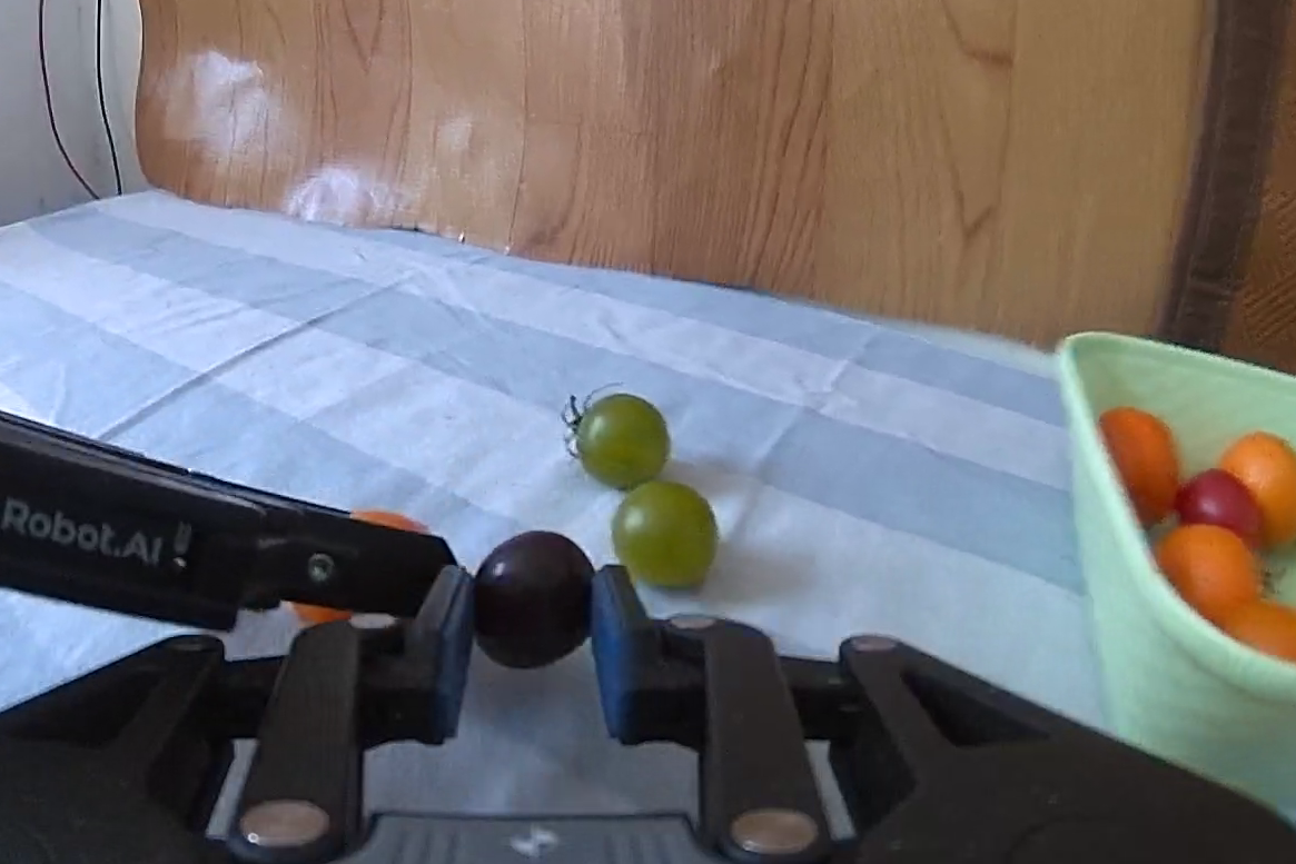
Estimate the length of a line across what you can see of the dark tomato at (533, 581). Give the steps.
True span ≈ 2.3 cm
Endpoints: (533, 532), (533, 667)
Apparent span = 667 - 532 = 135 px
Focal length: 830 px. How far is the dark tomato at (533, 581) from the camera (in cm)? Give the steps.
Depth = focal length × true span / apparent span = 830 × 2.3 / 135 = 14.1 cm
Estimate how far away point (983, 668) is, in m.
0.176
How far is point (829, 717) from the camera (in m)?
0.083
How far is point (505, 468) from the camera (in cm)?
26.4
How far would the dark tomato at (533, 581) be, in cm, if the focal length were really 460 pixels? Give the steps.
Depth = focal length × true span / apparent span = 460 × 2.3 / 135 = 7.8 cm
